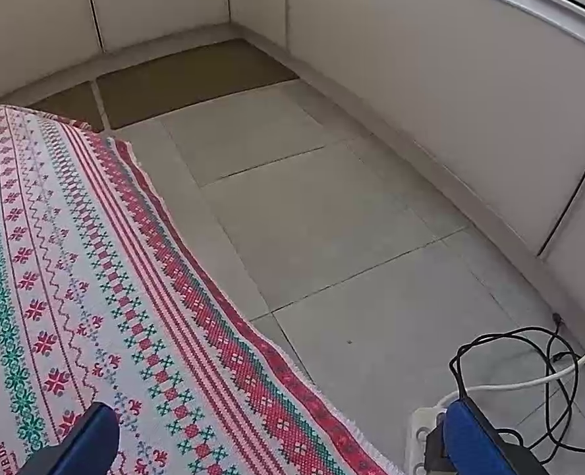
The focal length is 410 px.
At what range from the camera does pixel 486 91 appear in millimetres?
474

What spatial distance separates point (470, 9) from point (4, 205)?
0.566 metres

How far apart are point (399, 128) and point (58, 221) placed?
1.892ft

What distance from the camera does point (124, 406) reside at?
0.583ft

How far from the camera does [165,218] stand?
12.19 inches

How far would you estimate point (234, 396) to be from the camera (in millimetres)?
184

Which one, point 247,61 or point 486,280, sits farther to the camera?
point 247,61

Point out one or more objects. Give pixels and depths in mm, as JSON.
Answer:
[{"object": "white power strip", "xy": [417, 427], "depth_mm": 391}]

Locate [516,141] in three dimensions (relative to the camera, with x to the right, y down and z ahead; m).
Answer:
(0.287, -0.132, 0.460)

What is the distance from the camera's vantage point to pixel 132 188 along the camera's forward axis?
313mm

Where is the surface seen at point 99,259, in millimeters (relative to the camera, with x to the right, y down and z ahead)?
(-125, 12, 244)

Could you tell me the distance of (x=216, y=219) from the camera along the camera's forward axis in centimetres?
64.9

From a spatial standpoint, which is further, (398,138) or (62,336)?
(398,138)

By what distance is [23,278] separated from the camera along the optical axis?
9.26 inches

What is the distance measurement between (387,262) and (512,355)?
227 millimetres

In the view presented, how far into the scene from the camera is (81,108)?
3.156 ft

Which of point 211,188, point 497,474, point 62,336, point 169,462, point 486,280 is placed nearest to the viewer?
point 497,474
